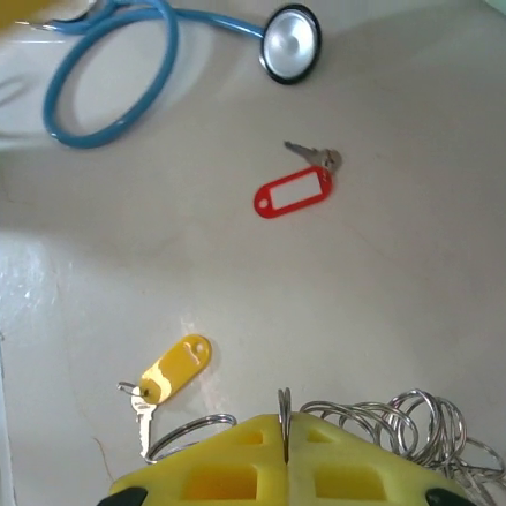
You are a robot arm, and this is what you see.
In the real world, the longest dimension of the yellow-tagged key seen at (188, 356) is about 2.0 inches.
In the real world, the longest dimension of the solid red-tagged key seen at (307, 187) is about 1.9 inches.
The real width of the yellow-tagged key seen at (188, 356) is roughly 0.8 inches.
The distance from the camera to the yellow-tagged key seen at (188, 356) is 10.1 inches.
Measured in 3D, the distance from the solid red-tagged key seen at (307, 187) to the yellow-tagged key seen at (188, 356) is 4.7 inches.
